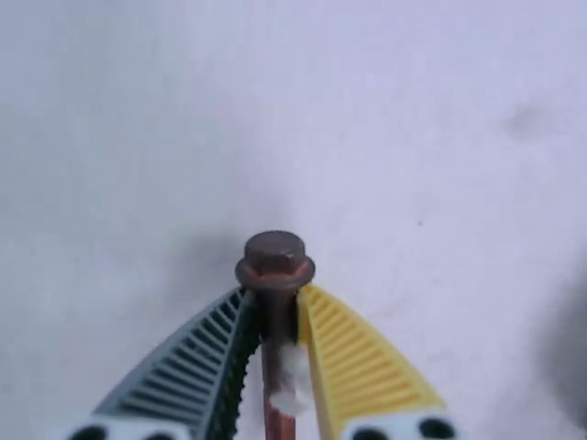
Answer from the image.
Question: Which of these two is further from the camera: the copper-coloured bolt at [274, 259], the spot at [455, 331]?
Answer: the spot at [455, 331]

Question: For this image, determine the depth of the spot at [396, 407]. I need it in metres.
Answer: roughly 0.080 m

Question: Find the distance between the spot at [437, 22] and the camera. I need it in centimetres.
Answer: roughly 15.7 cm

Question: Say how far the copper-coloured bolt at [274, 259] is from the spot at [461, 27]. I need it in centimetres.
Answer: roughly 11.8 cm

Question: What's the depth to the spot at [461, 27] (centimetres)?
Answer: roughly 15.8 cm

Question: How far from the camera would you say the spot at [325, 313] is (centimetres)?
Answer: roughly 10.8 cm

